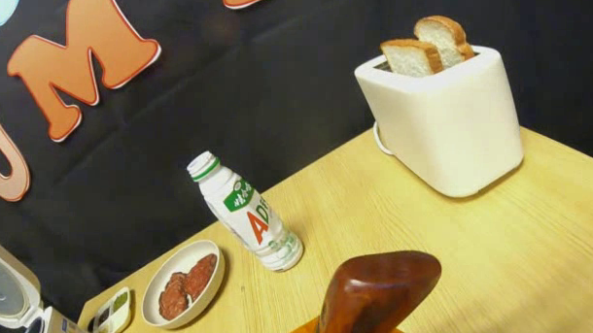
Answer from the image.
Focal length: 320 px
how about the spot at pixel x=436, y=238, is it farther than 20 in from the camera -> Nope
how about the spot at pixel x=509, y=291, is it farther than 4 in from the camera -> Yep
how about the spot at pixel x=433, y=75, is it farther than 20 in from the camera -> Nope
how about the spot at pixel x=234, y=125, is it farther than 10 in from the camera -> Yep
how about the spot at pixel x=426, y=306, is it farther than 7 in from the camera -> Yep
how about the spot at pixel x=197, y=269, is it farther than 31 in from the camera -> Nope
